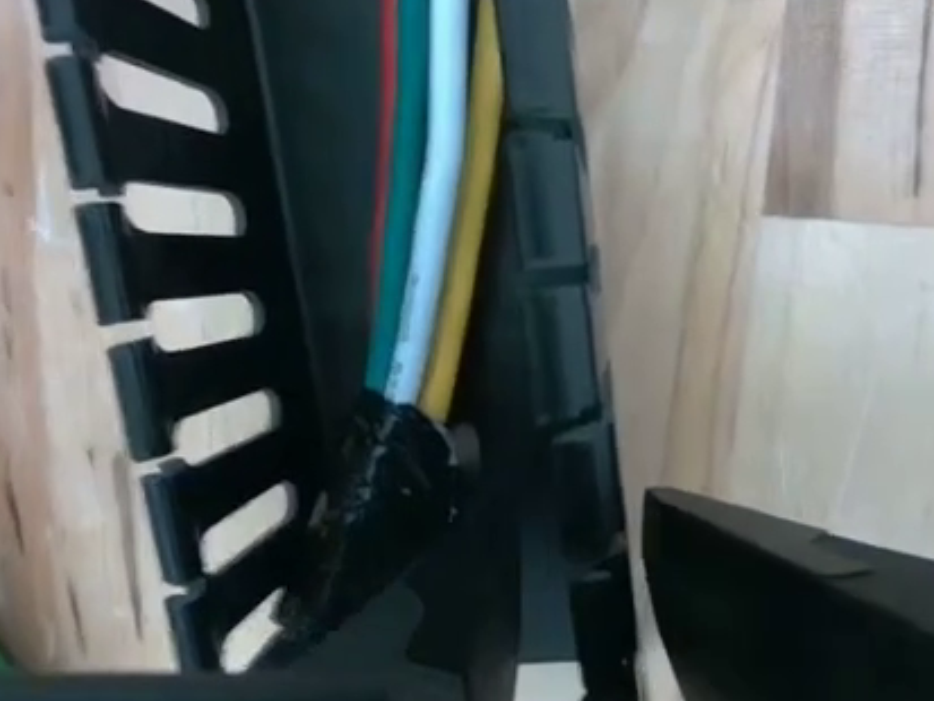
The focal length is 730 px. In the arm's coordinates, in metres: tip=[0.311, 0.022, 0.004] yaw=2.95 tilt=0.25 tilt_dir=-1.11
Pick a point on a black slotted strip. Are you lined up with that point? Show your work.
Black slotted strip: at (148, 265)
Going straight down, the gripper lands at: (581, 515)
Gap right in the image ≈ -0.051 m
Gap up in the image ≈ 0.037 m
Image right, in the arm's axes = (cos(yaw), sin(yaw)) = (cos(2.95), sin(2.95)) = (-0.982, 0.190)
Image up, in the arm's axes = (-sin(yaw), cos(yaw)) = (-0.190, -0.982)
Move = gap right * image right + gap up * image up = -0.051 * (-0.982, 0.190) + 0.037 * (-0.190, -0.982) = (0.043, -0.046) m
Goal = tip + move = (0.311, 0.022) + (0.043, -0.046) = (0.354, -0.024) m
Distance to move = sqrt(0.043^2 + (-0.046)^2) = 0.063 m
Lined up (within 0.02 m)? 0.063 >= 0.02, so no
